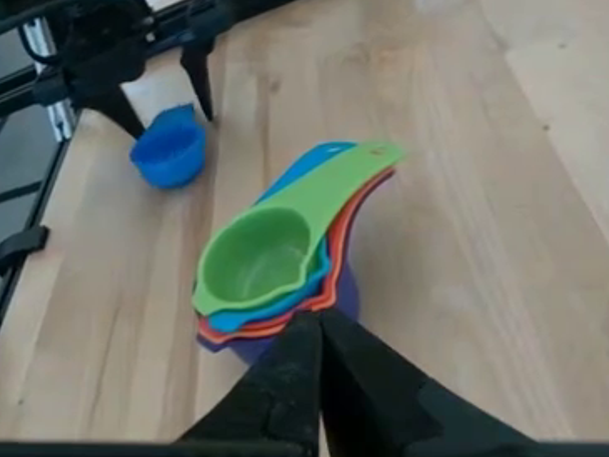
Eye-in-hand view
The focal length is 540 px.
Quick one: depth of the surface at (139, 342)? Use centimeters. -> 34.5 centimeters.
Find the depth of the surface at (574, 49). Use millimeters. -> 387 millimeters.
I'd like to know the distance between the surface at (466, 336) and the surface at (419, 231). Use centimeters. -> 7.5 centimeters.
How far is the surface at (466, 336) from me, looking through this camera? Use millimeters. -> 277 millimeters.
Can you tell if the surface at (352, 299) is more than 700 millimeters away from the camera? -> No.
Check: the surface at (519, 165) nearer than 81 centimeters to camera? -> Yes.
